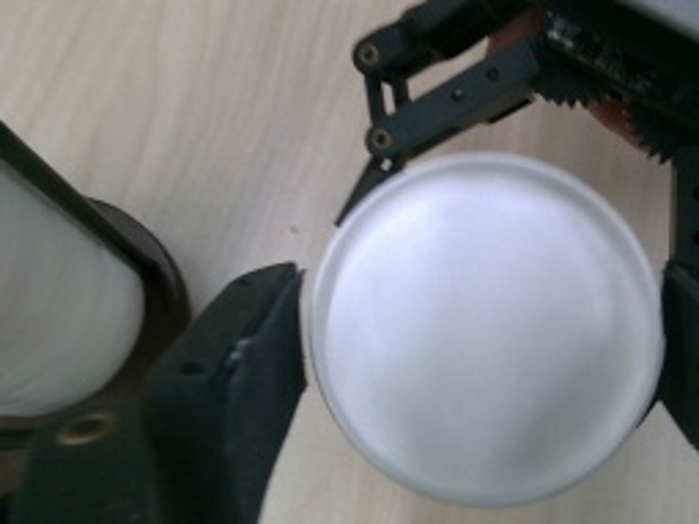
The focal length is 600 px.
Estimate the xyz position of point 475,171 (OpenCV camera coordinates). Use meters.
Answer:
(0.019, -0.014, 0.089)

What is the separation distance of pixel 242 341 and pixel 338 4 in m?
0.249

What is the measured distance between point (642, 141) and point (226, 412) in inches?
4.61

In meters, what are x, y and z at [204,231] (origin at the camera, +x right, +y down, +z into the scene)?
(-0.059, -0.013, 0.257)

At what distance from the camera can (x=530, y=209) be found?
88 millimetres

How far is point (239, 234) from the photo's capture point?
10.10 inches

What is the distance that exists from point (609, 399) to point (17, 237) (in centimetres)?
14.3

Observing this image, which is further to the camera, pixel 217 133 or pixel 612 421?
pixel 217 133

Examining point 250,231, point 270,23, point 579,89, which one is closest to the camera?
point 579,89

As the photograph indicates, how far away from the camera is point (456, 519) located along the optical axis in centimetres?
22.0

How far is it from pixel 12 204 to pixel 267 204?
0.378ft

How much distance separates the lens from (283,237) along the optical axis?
10.07 inches

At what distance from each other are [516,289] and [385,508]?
0.162 m

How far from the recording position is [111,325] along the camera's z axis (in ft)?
0.700

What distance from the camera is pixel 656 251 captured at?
9.71 inches

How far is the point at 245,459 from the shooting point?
0.253ft

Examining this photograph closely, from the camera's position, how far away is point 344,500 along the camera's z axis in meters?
0.224

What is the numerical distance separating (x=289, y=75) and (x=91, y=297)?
13.7cm

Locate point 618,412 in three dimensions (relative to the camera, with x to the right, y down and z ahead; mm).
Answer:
(40, 22, 83)

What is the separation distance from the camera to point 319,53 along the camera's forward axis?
0.924 feet

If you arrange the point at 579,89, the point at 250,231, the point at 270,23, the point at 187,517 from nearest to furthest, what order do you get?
1. the point at 187,517
2. the point at 579,89
3. the point at 250,231
4. the point at 270,23
